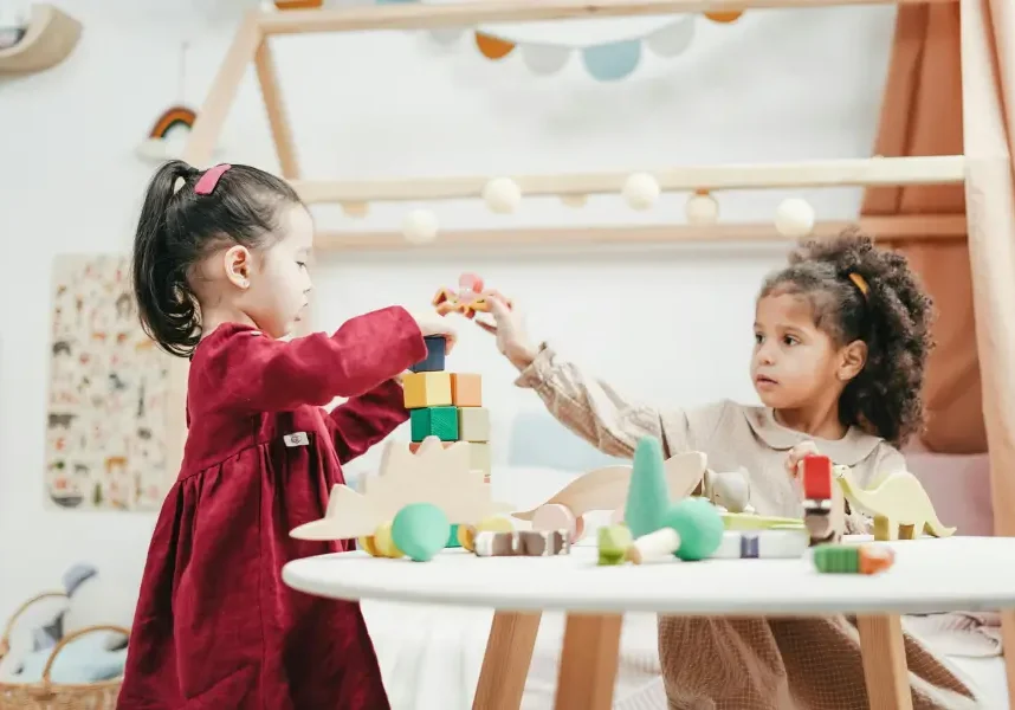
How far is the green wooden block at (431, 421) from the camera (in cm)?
93.9
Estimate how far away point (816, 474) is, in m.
0.750
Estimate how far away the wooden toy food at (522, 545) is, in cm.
74.9
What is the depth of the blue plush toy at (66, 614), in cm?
175.4
